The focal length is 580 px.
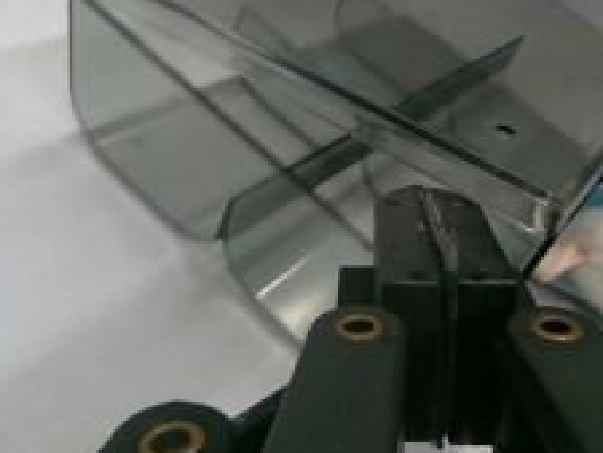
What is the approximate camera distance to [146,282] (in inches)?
5.92

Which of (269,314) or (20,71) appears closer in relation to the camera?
(269,314)

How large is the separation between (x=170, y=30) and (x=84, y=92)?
1.32 inches

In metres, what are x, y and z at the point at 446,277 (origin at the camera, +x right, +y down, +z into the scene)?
(0.019, 0.007, 0.077)

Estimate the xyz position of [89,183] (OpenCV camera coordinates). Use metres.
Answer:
(-0.057, -0.012, 0.165)

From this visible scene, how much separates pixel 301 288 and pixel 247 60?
2.31 inches

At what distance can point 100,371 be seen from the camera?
133mm

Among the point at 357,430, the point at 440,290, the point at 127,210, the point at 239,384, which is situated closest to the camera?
the point at 357,430

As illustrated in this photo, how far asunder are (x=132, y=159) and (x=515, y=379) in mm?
126

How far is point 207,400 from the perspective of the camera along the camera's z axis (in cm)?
13.5

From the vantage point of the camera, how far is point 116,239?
0.156m

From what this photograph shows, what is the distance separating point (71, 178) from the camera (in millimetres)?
165

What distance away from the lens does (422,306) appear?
7.5cm

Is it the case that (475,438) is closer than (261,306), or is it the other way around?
(475,438)

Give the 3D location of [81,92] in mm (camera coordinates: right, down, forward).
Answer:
(-59, -36, 165)

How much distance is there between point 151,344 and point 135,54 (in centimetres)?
6.8

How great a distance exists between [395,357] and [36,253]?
11.2 cm

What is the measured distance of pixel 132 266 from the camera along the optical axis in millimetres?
153

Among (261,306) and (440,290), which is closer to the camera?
(440,290)

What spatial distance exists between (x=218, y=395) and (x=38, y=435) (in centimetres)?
3.7

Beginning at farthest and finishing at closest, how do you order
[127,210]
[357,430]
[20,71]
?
[20,71]
[127,210]
[357,430]

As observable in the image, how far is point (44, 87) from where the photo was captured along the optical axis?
18.4 cm

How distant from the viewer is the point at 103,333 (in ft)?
0.455
